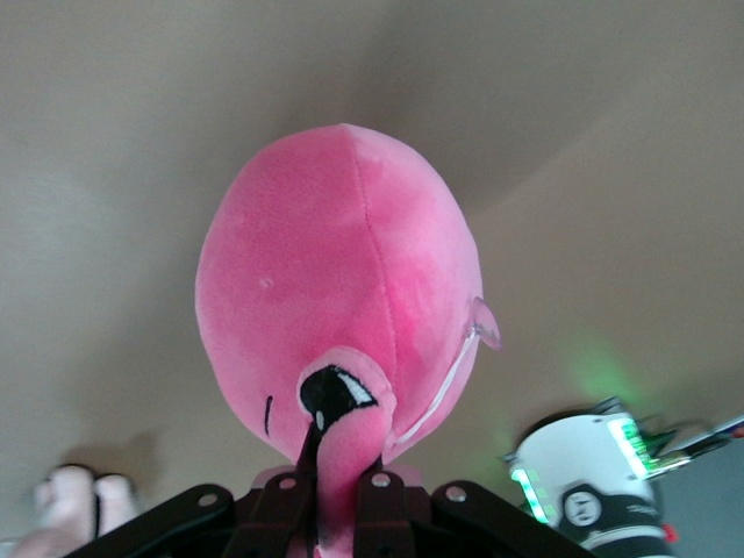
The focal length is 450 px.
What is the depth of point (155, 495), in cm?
64.5
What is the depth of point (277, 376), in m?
0.161
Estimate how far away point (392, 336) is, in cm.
15.6
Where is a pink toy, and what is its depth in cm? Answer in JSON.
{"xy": [342, 313], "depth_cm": 15.9}
